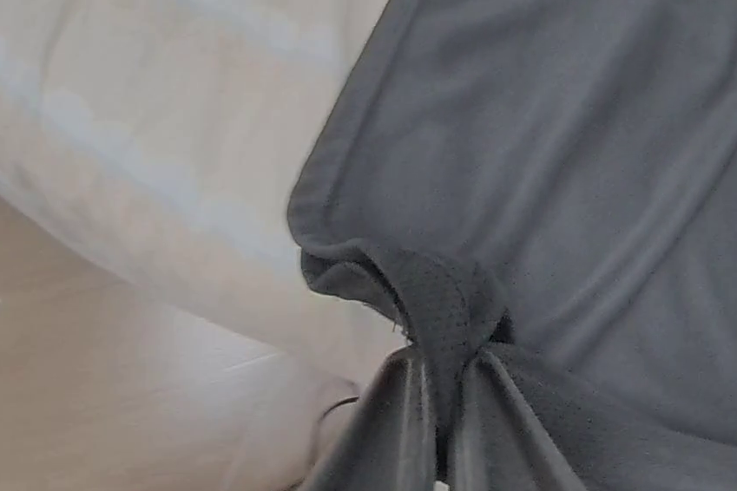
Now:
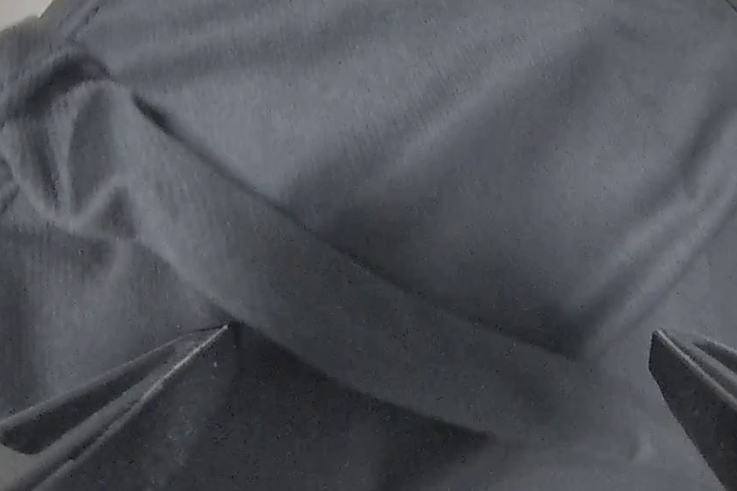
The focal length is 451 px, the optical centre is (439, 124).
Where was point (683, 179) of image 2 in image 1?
[729, 80]
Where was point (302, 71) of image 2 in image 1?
[531, 37]
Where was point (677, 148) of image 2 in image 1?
[721, 63]
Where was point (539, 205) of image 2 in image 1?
[660, 97]
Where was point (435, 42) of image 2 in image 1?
[586, 15]
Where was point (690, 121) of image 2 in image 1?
[724, 47]
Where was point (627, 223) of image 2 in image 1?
[705, 105]
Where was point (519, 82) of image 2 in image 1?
[631, 33]
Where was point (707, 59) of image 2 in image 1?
[724, 8]
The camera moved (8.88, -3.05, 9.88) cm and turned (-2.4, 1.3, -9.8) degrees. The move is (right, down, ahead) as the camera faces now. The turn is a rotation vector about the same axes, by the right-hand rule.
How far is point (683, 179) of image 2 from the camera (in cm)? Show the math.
Match in image 1: (729, 80)
Lens distortion: too large to triangulate
Estimated depth ≈ 17.3 cm
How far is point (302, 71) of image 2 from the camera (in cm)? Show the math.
Match in image 1: (531, 37)
Lens distortion: small
Corrected for the turn = (531, 37) rotated by (2.4, -1.3, 9.8) degrees = (536, 34)
Parallax in x = 536 − 302 = 234 px
Pixels from centre = 536 − 439 = 97 px
Depth = (focal length × move right − pixels from centre × move ahead) ÷ parallax = (451 × 8.88 − 97 × 9.88) ÷ 234 = (4004.88 − 958.36) ÷ 234 = 3046.52 ÷ 234 = 13.0 cm
